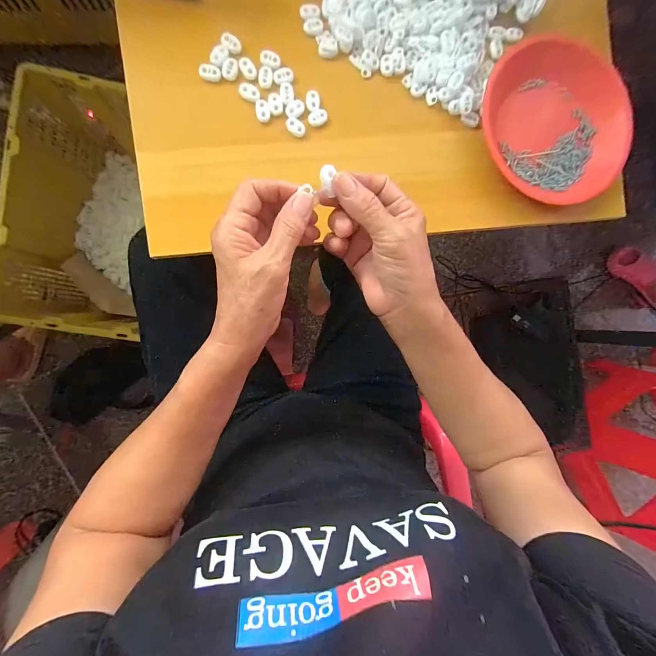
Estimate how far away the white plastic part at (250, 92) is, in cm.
33.9
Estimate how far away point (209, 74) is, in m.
0.329
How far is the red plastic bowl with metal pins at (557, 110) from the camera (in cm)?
37.8
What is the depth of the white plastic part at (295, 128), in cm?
34.8
